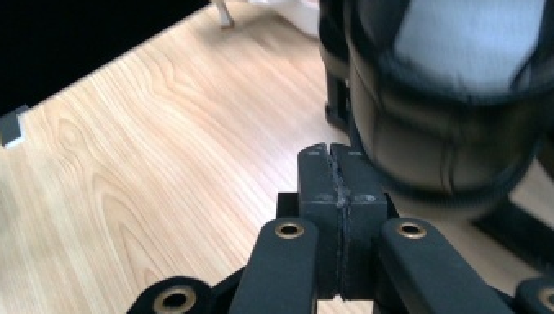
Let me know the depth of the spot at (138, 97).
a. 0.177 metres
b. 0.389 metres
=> b
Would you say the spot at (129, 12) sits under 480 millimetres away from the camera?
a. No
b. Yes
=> a
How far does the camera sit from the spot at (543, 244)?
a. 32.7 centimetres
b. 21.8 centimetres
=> b
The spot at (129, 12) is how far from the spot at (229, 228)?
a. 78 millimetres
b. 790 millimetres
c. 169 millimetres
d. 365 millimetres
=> b
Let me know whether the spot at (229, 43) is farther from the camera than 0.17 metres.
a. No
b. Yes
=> b
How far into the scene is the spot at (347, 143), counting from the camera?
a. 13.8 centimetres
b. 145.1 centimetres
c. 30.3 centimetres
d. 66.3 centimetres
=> c
